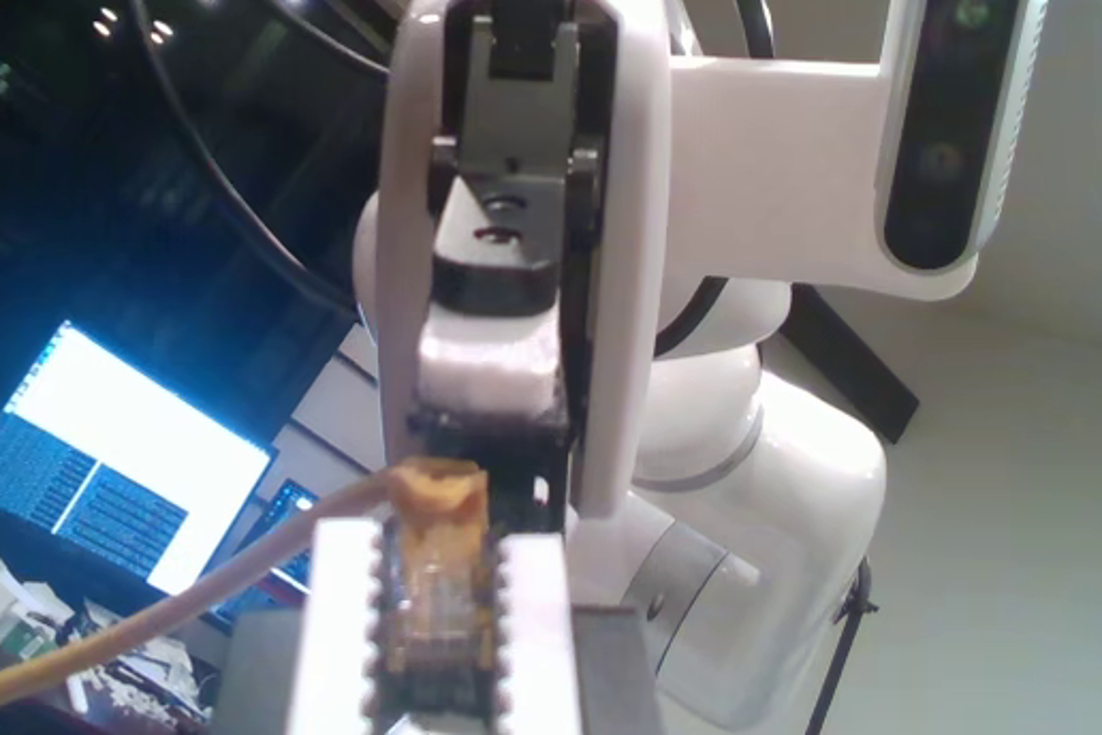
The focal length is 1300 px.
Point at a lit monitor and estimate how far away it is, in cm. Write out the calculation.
Pixel: (101, 486)
Edges: (9, 402), (222, 536)
Size in the image = √((222 − 9)² + (536 − 402)²) = 252 px
True size ≈ 42.1 cm
Distance from the camera = focal length × true size ÷ size in the image = 1300 × 42.1 ÷ 252 = 217.2 cm
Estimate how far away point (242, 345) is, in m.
2.494
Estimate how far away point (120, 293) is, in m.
2.427
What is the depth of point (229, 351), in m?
2.483
